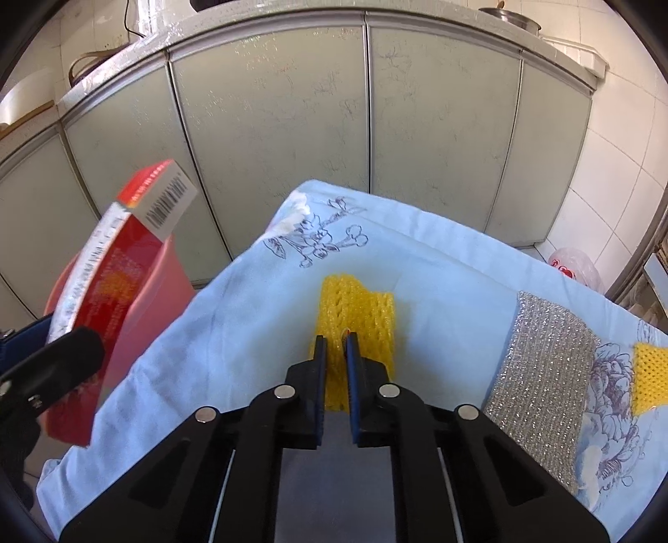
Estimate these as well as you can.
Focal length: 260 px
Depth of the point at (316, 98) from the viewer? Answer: 16.7 inches or so.
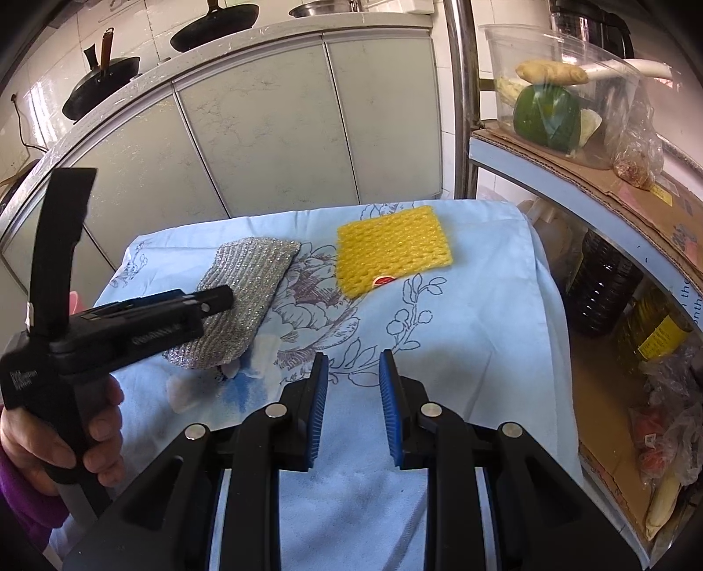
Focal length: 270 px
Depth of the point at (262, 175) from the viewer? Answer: 26.1 inches or so.
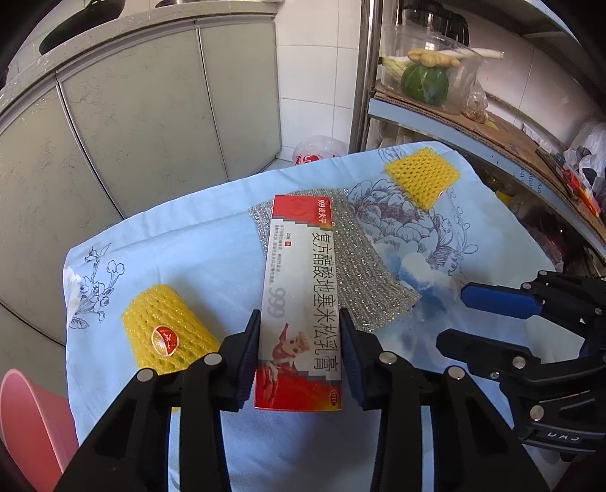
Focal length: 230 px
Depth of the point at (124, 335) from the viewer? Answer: 5.3 inches or so.
